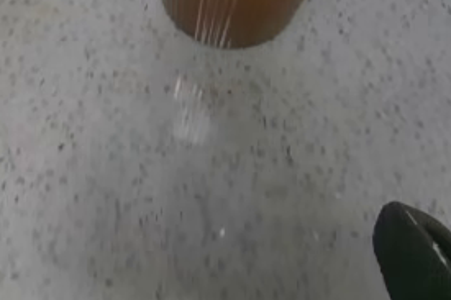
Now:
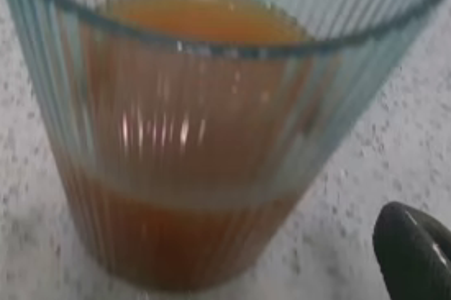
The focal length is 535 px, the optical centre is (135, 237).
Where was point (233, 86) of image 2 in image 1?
out of view
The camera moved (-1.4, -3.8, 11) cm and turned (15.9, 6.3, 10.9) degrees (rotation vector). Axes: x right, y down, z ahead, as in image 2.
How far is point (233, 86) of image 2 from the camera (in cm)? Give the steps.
Match in image 1: out of view, so can't triangulate
Depth by eye ≈ 7.6 cm
